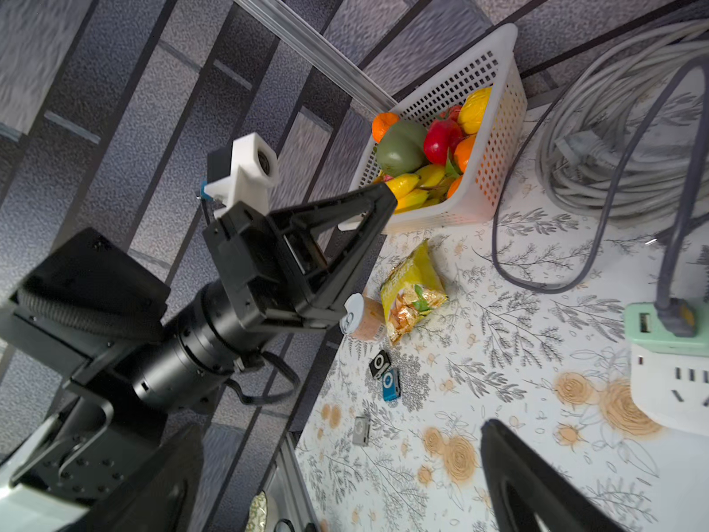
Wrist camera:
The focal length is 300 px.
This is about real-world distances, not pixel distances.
dist the point at (547,168) to the point at (223,244)	385 mm
the point at (353,141) z distance from camera	681 mm
depth reading for the point at (587,461)	259 mm
